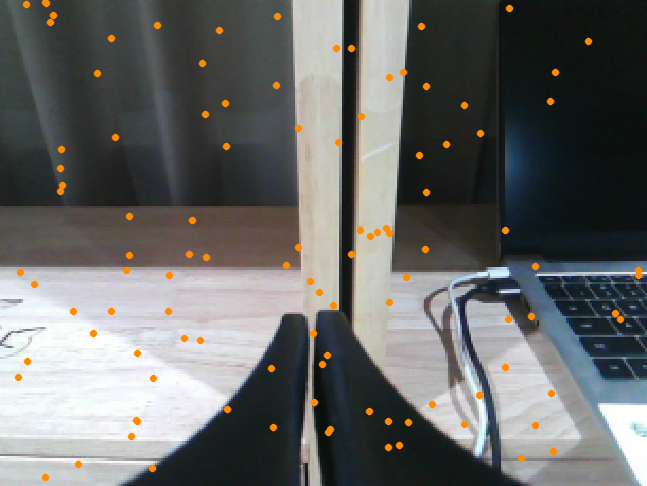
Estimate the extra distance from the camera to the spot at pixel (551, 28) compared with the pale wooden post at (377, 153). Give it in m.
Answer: Close to 0.197m.
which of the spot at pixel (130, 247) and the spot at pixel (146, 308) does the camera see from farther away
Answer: Looks like the spot at pixel (130, 247).
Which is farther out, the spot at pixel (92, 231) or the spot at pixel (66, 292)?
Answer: The more distant is the spot at pixel (92, 231).
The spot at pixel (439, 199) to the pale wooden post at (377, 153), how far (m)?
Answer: That's roughly 0.440m.
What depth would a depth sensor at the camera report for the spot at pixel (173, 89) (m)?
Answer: It's roughly 0.578m from the lens.
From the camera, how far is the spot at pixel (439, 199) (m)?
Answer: 0.627m, roughly.
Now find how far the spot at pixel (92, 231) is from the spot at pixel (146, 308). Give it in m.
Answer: Close to 0.159m.
